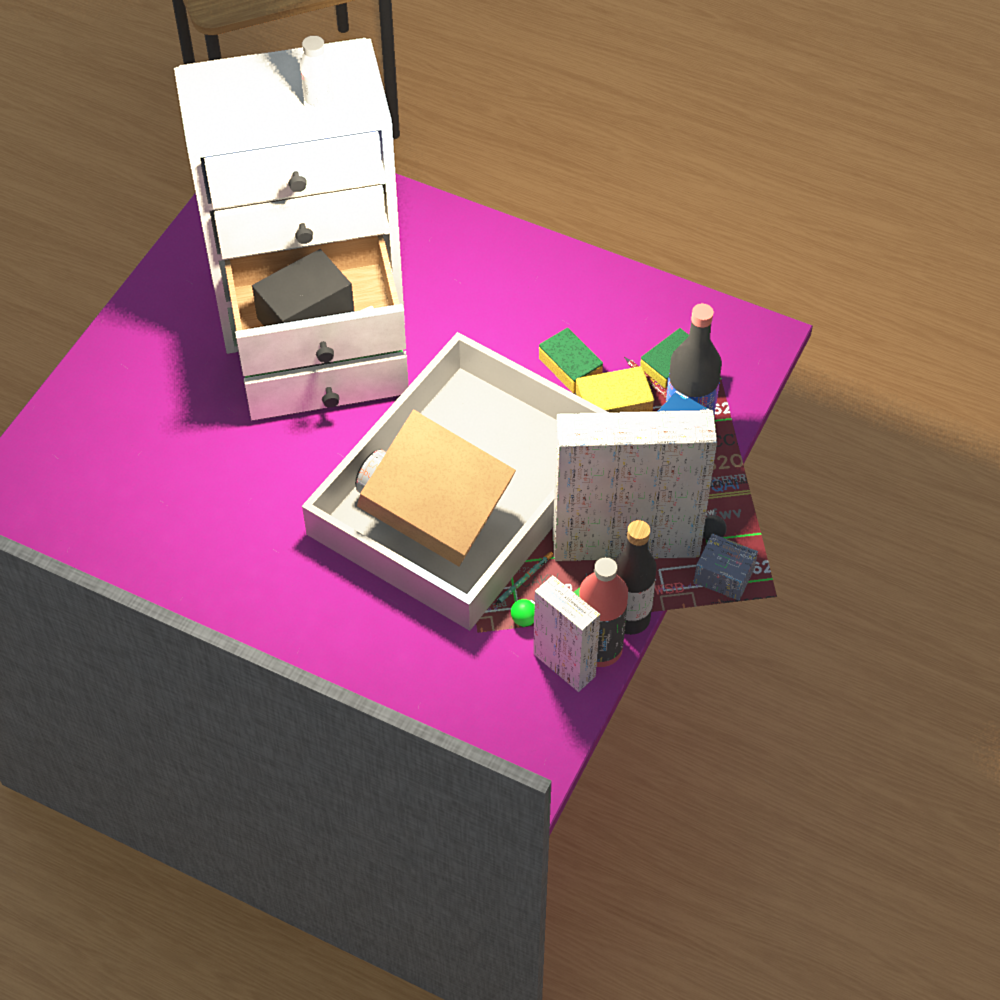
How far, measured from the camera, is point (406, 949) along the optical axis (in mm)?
3162

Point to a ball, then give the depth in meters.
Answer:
(523, 612), 2.782 meters

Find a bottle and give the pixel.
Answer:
[637, 577]

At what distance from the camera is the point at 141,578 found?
9.384 ft

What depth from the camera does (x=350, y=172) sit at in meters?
2.813

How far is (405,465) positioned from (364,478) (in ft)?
0.360

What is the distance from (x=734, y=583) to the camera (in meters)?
2.805

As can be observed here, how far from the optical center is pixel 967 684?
3.614 metres

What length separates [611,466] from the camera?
2.679m

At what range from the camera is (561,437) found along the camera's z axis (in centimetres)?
264.4

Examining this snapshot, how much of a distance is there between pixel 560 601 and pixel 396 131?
2053mm

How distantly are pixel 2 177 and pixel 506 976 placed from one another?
2287 mm

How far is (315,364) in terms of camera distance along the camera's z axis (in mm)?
3057

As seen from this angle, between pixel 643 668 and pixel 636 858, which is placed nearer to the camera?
pixel 636 858

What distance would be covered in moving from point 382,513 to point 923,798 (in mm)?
1269

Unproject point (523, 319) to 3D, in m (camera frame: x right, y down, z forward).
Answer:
(0.038, -0.294, 3.141)

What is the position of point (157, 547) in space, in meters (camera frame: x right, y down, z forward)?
(-0.514, 0.071, 2.891)

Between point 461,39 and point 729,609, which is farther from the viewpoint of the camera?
point 461,39

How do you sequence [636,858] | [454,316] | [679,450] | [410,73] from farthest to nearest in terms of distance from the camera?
[410,73]
[636,858]
[454,316]
[679,450]
